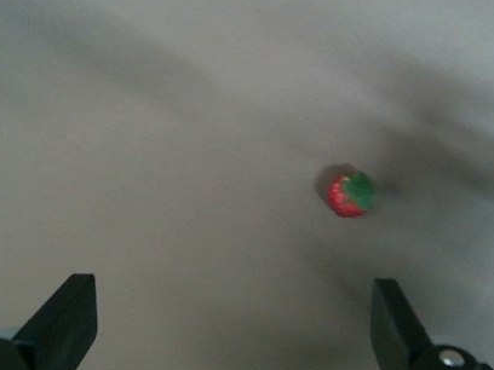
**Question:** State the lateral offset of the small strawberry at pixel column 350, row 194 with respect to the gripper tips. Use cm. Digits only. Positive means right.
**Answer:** +6.9

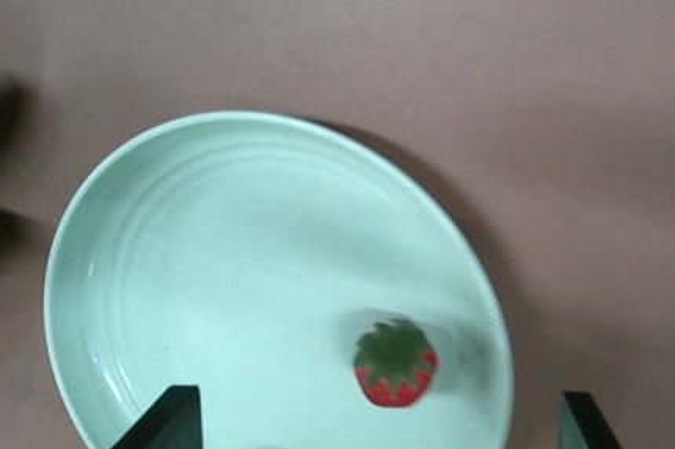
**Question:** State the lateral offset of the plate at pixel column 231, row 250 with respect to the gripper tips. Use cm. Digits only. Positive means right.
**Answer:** -6.9

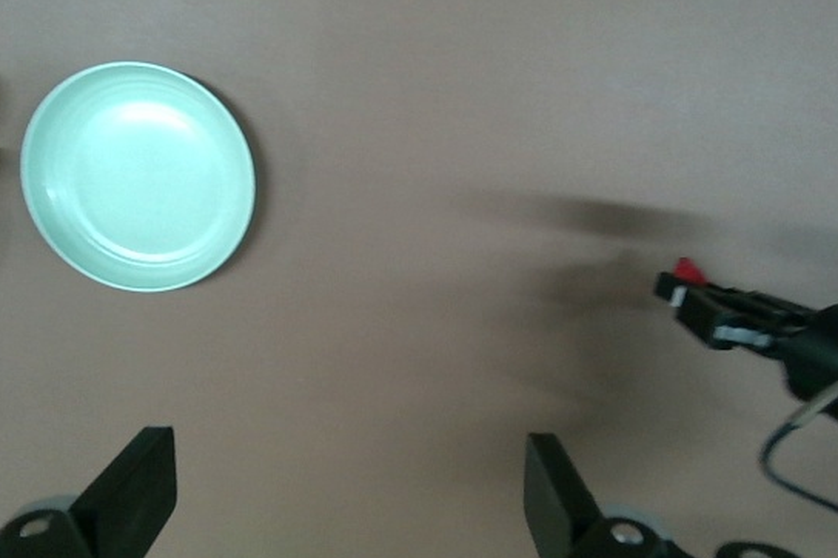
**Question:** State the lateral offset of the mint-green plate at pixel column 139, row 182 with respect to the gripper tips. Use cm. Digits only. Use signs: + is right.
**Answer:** -21.4

